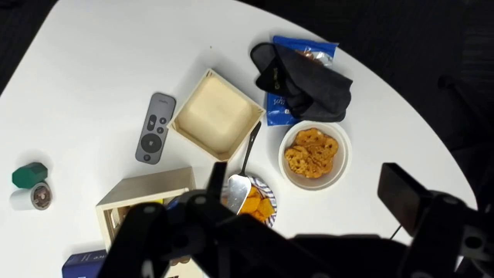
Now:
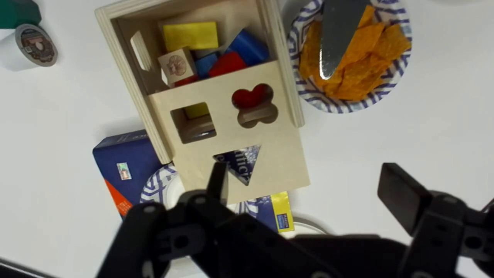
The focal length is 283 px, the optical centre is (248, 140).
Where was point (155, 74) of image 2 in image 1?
hidden
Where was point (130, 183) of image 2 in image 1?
out of view
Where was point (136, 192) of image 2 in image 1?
out of view
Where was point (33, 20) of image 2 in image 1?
[42, 179]
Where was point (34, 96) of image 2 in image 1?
[25, 224]
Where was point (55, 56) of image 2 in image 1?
[50, 201]
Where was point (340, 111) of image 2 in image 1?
hidden
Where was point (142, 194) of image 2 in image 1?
out of view
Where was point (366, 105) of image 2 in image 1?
hidden
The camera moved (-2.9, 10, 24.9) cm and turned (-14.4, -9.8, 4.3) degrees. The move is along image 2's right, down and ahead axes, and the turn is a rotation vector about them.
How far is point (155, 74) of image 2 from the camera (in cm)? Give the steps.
Match in image 1: hidden, so can't triangulate
Depth by eye ≈ 28.3 cm
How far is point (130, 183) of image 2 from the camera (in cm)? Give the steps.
Match in image 1: out of view, so can't triangulate
Depth by eye ≈ 38.9 cm
